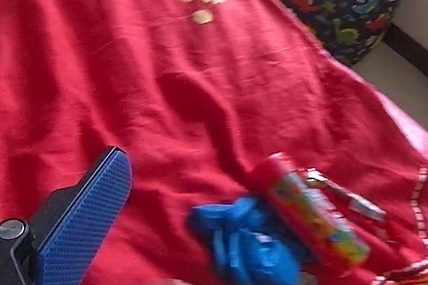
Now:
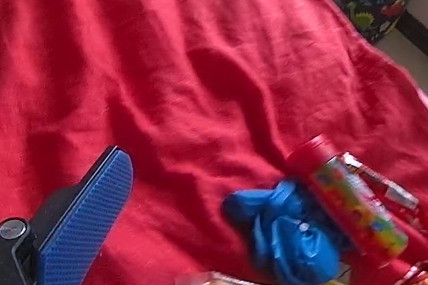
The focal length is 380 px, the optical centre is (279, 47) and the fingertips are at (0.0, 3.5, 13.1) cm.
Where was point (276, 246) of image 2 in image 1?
[235, 256]
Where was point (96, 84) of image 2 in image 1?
[69, 109]
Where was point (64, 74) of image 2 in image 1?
[41, 101]
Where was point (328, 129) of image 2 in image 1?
[292, 146]
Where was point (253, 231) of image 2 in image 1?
[213, 243]
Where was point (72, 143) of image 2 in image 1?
[47, 163]
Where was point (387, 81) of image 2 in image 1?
[352, 97]
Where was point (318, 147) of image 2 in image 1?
[277, 163]
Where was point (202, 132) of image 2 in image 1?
[167, 151]
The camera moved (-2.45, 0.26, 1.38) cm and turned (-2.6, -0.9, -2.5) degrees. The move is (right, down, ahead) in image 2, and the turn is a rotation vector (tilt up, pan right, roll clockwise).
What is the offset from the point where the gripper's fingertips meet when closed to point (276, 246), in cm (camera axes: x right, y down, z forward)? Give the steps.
Match in image 1: (235, 256)
Lens distortion: too large to triangulate
Estimated depth ~ 17.7 cm
Right of the camera ~ -0.1 cm
Down from the camera ~ 10.2 cm
Offset = (right, down, depth) - fingertips = (-0.1, 10.2, 17.7) - (0.0, 3.5, 13.1) = (-0.1, 6.7, 4.6) cm
If I closed now, would that point be between the fingertips? no
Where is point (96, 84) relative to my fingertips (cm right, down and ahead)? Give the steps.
Match in image 1: (69, 109)
Lens distortion: too large to triangulate
Estimated depth ~ 20.0 cm
Right of the camera ~ -10.5 cm
Down from the camera ~ 2.1 cm
Offset = (right, down, depth) - fingertips = (-10.5, 2.1, 20.0) - (0.0, 3.5, 13.1) = (-10.5, -1.4, 6.9) cm
If I closed now, would that point be between the fingertips? no
